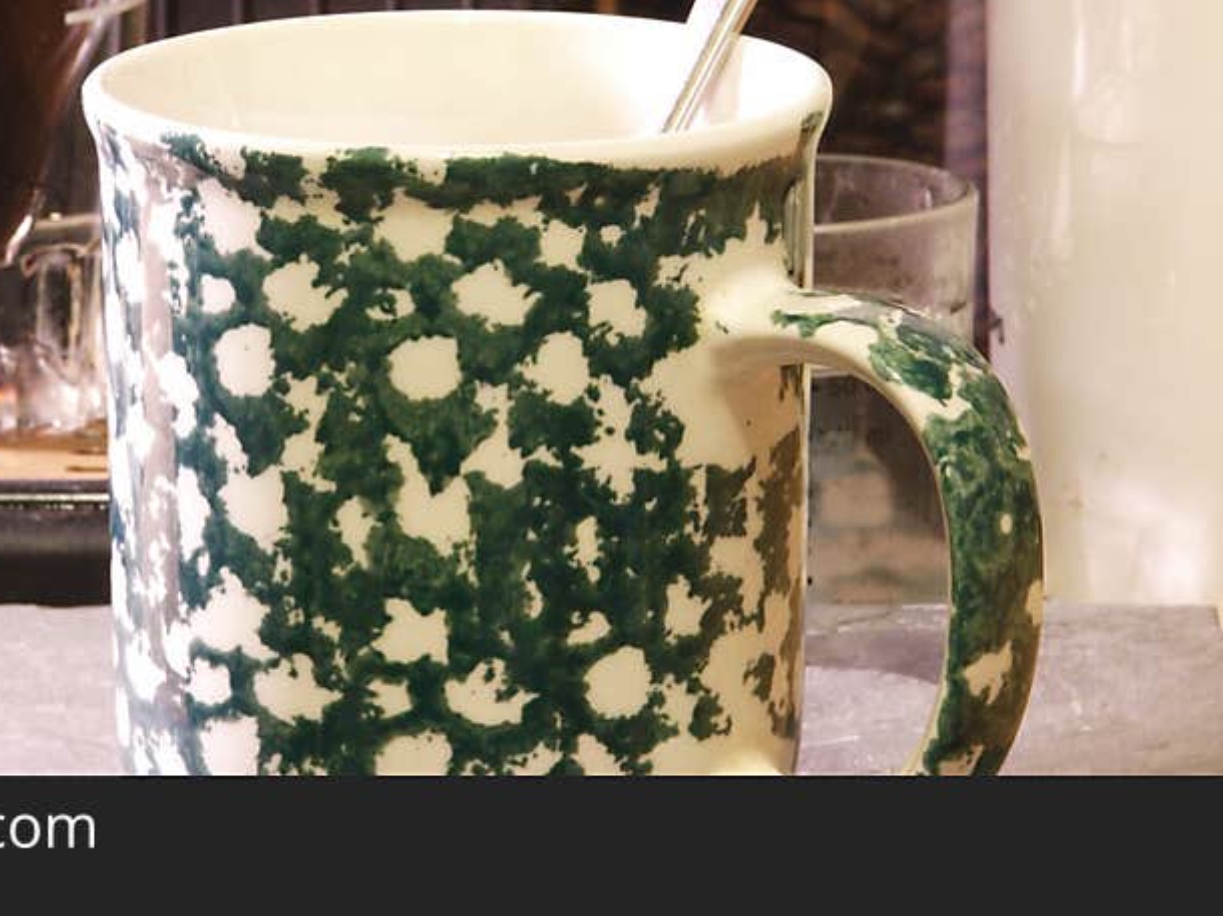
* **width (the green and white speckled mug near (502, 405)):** 3.2 inches.
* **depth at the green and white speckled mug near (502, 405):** 17.5 inches.
